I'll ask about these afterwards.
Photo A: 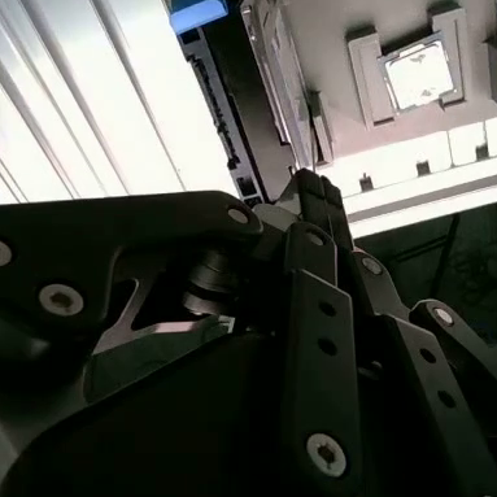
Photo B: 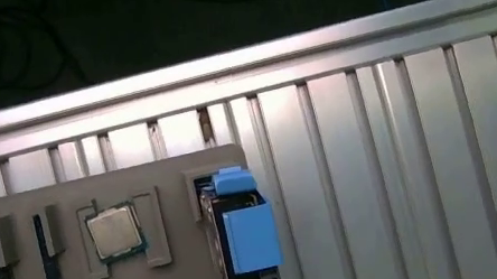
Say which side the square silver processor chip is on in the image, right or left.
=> left
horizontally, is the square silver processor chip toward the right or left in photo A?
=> right
